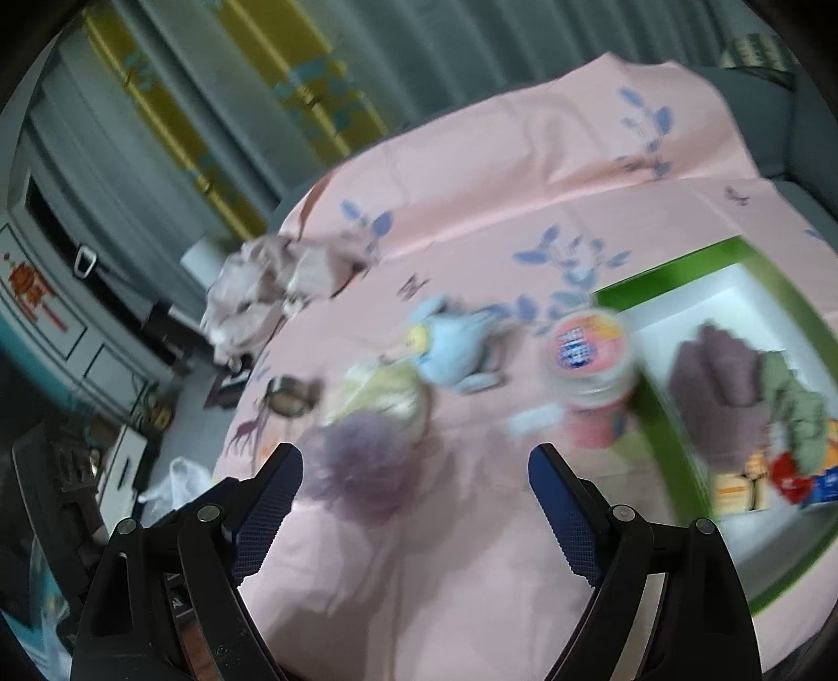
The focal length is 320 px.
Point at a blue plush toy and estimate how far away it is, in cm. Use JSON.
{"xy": [455, 351], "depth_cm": 26.3}
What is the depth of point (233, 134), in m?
0.731
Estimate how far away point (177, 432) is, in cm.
158.7
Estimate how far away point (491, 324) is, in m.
0.279
